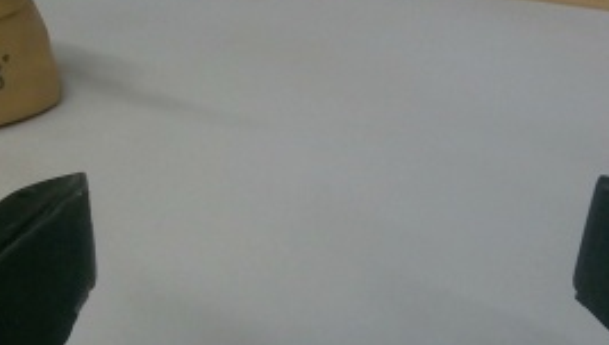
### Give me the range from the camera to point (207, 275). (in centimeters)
19.1 cm

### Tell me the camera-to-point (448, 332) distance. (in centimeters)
17.2 cm

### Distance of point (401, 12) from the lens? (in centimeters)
35.6 cm

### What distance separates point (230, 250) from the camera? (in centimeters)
19.9 cm

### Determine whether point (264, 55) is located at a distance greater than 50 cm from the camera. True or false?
false

